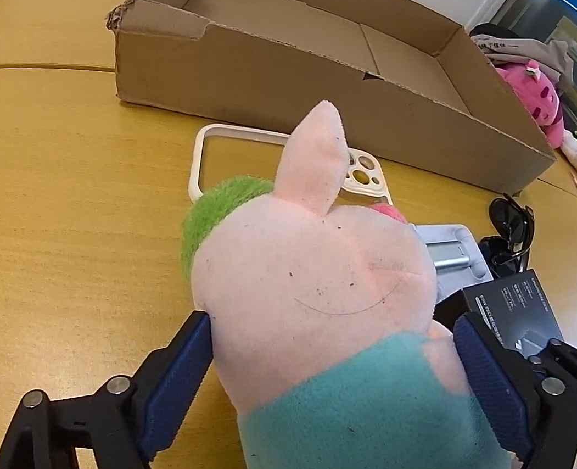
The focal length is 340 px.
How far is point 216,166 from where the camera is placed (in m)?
0.22

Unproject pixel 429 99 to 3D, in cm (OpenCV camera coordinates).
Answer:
(9.9, -9.7, 21.2)

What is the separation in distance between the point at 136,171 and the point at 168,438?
0.564ft

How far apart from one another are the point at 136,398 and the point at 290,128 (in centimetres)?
21.2

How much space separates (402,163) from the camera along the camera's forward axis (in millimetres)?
296

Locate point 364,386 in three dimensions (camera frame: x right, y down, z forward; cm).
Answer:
(2.0, 4.2, 8.4)

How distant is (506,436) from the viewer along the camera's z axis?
59 millimetres

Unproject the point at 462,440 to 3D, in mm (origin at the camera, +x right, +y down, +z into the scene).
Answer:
(48, 61, 74)

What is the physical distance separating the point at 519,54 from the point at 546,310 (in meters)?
0.69

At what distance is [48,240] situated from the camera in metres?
0.16

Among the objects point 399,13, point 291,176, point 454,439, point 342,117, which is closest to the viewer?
point 454,439

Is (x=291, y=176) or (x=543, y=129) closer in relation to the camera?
(x=291, y=176)

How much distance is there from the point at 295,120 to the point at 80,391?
0.22 m

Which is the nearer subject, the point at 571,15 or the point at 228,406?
the point at 228,406

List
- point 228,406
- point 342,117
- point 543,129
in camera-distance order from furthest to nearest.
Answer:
1. point 543,129
2. point 342,117
3. point 228,406

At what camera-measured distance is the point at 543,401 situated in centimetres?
5.5

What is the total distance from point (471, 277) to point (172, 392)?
0.728 feet

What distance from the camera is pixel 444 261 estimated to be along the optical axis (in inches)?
8.44

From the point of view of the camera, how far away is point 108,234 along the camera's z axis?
0.17 m

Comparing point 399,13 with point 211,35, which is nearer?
point 211,35

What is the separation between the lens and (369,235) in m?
0.11

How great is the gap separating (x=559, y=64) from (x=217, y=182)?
807mm

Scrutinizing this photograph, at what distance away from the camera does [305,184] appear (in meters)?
0.11
